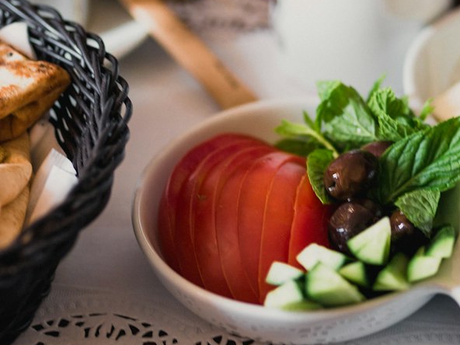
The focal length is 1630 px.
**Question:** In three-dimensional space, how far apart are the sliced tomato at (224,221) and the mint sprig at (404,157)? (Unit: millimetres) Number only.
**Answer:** 69

